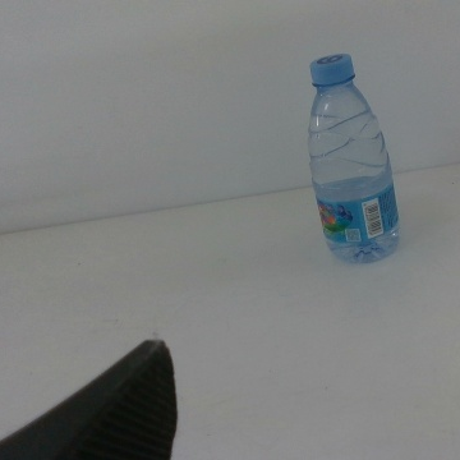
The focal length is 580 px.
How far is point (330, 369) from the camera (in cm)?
37.8
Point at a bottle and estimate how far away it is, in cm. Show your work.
Position in the image: (352, 174)
Edges: (332, 55), (366, 261)
Apparent span = sqrt((366 - 332)^2 + (261 - 55)^2) = 209 px
Physical span ≈ 16.8 cm
Depth = focal length * physical span / apparent span = 580 * 16.8 / 209 = 46.6 cm
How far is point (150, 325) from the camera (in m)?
0.468
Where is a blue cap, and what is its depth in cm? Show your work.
Position in the image: (332, 68)
Edges: (311, 73), (351, 66)
Apparent span = sqrt((351 - 311)^2 + (73 - 66)^2) = 41 px
Physical span ≈ 3.0 cm
Depth = focal length * physical span / apparent span = 580 * 3.0 / 41 = 42.4 cm
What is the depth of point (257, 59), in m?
0.584
